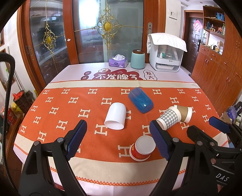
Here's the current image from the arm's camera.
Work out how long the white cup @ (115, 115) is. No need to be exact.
105 millimeters

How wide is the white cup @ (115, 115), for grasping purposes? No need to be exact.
69 millimeters

